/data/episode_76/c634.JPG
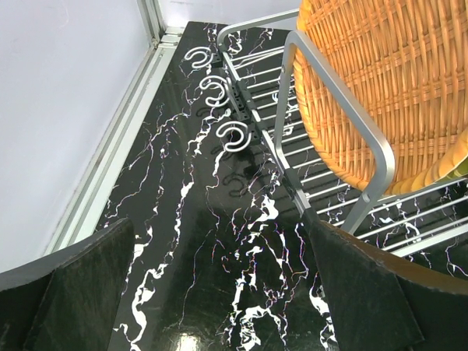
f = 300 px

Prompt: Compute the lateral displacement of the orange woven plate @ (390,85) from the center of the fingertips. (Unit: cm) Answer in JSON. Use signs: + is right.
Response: {"right_cm": 10.3}

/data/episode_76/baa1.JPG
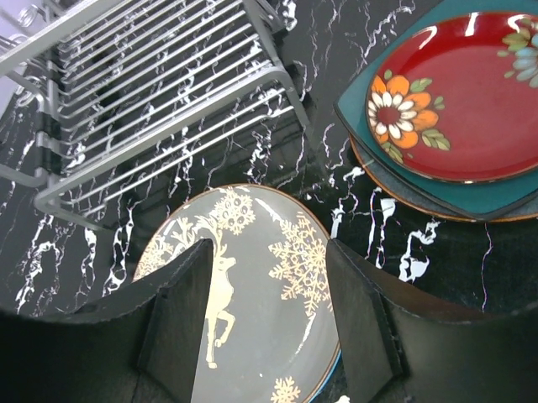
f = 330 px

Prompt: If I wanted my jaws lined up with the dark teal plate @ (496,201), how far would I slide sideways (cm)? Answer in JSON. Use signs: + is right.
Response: {"right_cm": 16.0}

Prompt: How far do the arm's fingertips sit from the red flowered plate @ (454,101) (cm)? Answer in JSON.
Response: {"estimate_cm": 22.1}

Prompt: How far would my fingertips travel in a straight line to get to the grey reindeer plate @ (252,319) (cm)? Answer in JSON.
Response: {"estimate_cm": 16.3}

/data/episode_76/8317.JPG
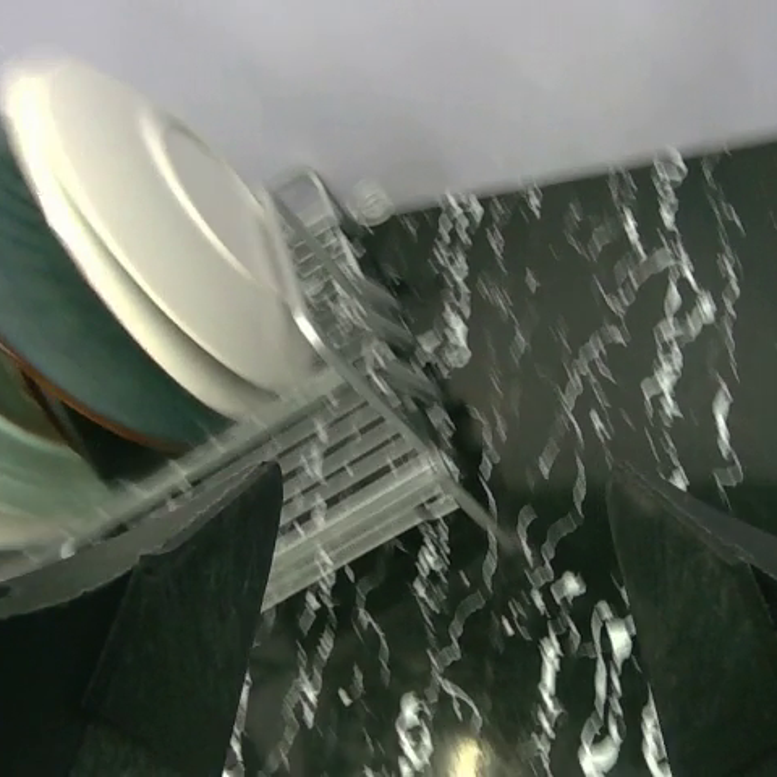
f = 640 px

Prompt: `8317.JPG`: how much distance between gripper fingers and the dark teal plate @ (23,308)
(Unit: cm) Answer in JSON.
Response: {"estimate_cm": 21.5}

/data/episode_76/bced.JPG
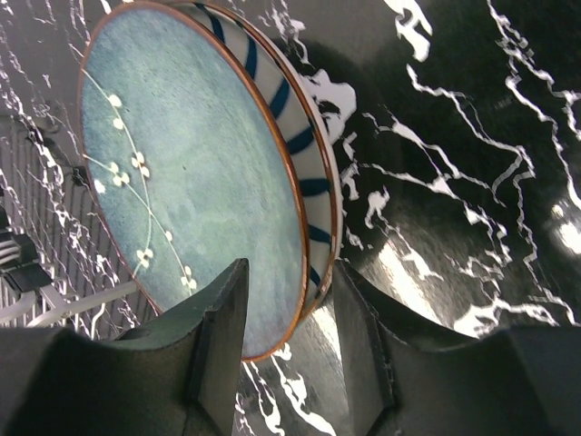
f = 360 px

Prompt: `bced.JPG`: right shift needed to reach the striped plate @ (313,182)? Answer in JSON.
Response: {"estimate": true}

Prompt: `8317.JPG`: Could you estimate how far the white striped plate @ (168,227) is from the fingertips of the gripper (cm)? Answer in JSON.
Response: {"estimate_cm": 20.2}

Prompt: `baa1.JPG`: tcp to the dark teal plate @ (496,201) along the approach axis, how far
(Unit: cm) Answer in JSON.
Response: {"estimate_cm": 6.8}

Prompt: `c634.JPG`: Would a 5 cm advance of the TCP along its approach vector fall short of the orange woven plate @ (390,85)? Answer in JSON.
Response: {"estimate": true}

